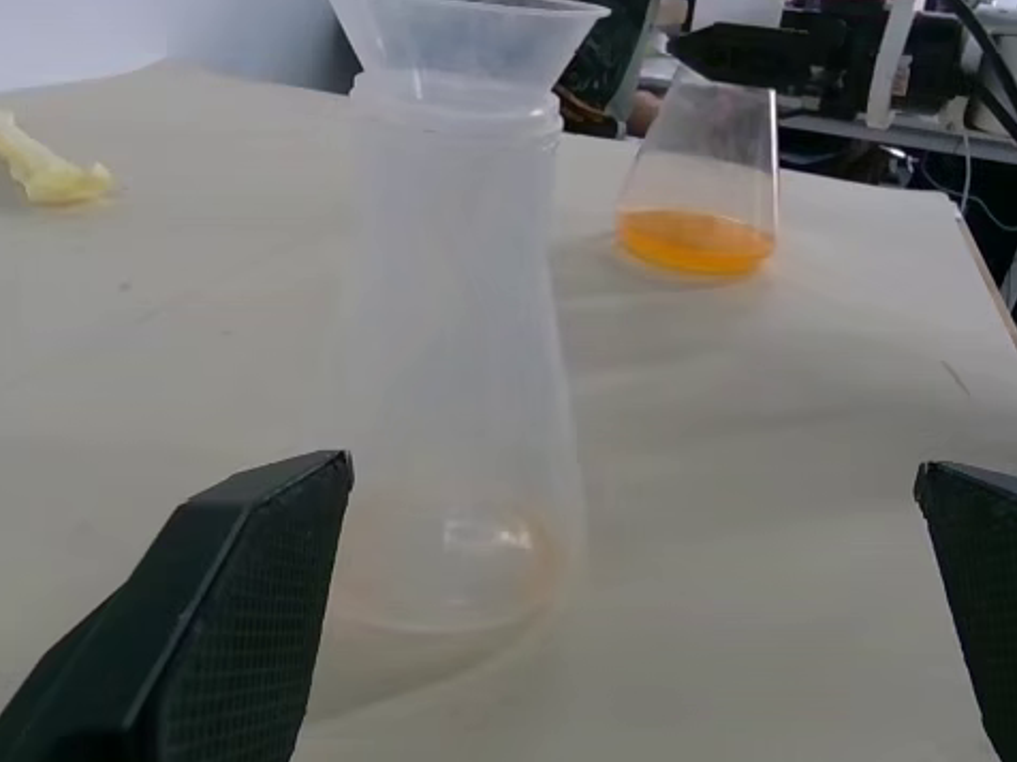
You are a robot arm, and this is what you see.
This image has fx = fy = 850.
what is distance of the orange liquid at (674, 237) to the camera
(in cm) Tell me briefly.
The distance from the camera to the orange liquid at (674, 237) is 45.4 centimeters.
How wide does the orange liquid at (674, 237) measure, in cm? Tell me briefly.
The orange liquid at (674, 237) measures 3.1 centimeters across.
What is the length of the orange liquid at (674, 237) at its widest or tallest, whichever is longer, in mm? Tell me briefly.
The longest measurement of the orange liquid at (674, 237) is around 83 millimeters.
